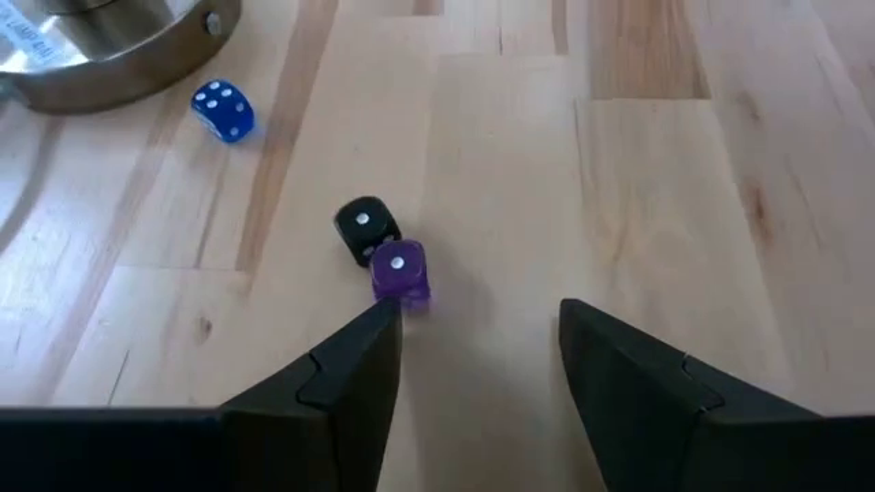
<question>To center the blue die @ column 223, row 111 on the gripper's axis, what sideways and vertical motion is required? Answer in a sentence.</question>
<answer>The gripper is lined up with the blue die @ column 223, row 111 once it moves 0.077 m to the left and 0.049 m up.</answer>
<question>does the purple die @ column 401, row 274 fall within 0.04 m of gripper tips</question>
<answer>Yes.</answer>
<question>what's the in-plane offset to the black die @ column 364, row 228 from the tool tip's line
Answer in a sentence.</question>
<answer>The gripper is lined up with the black die @ column 364, row 228 once it moves 0.029 m to the left and 0.023 m up.</answer>
<question>Let me know the depth of the black die @ column 364, row 228. Answer in a sentence.</question>
<answer>From where the picture was taken, the black die @ column 364, row 228 is about 0.110 m away.</answer>
<question>How much more forward travel do the fingers need to be level with the blue die @ column 223, row 111? Answer in a sentence.</question>
<answer>The approach-axis offset between the TCP and the blue die @ column 223, row 111 is 0.044 m.</answer>
